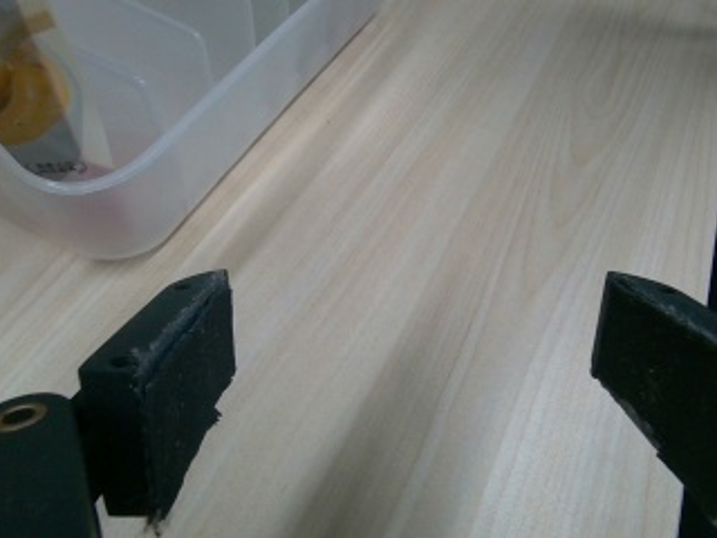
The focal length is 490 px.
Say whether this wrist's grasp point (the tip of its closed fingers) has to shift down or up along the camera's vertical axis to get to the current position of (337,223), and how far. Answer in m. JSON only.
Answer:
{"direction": "up", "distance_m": 0.026}

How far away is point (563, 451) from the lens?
161mm

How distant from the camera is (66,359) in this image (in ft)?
0.516

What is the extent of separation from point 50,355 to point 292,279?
3.22 inches

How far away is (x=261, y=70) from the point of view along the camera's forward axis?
0.579 feet

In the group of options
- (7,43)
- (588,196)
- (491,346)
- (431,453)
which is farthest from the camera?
(588,196)

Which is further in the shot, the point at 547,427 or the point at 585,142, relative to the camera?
the point at 585,142

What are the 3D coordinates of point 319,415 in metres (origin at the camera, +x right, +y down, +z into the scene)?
(-0.013, 0.048, 0.158)

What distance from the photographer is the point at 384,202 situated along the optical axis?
205mm

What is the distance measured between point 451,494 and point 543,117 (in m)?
0.188

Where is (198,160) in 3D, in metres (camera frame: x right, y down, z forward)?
(-0.054, -0.036, 0.164)

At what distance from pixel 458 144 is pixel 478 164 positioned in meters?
0.014

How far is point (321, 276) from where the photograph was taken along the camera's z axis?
18.4cm

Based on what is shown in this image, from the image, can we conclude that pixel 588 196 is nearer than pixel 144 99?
No

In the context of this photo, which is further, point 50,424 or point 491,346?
point 491,346

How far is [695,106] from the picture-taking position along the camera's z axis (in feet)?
0.876

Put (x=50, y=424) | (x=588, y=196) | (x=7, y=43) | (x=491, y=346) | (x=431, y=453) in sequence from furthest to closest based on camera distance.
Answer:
(x=588, y=196), (x=491, y=346), (x=431, y=453), (x=7, y=43), (x=50, y=424)

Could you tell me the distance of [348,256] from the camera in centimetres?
19.0

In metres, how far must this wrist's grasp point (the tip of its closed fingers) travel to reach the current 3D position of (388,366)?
0.062

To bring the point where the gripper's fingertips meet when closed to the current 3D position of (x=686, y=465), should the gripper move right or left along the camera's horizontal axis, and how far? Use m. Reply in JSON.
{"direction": "right", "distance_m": 0.036}

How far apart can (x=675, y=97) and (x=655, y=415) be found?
26.3 cm

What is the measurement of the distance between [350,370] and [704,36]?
324mm

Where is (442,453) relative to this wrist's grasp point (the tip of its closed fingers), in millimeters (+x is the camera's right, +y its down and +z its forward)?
(14, 52, 43)

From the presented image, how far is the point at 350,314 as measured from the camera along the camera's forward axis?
0.178 meters

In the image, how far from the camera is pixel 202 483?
0.145 meters

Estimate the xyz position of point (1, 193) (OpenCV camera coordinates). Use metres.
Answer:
(-0.107, -0.022, 0.148)
